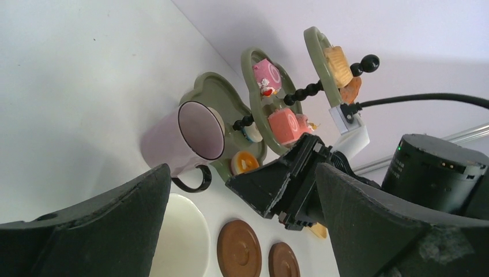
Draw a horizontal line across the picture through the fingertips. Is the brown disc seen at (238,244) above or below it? below
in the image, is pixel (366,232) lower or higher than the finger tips lower
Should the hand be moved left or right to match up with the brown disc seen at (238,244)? left
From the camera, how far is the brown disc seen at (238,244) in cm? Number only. 42.5
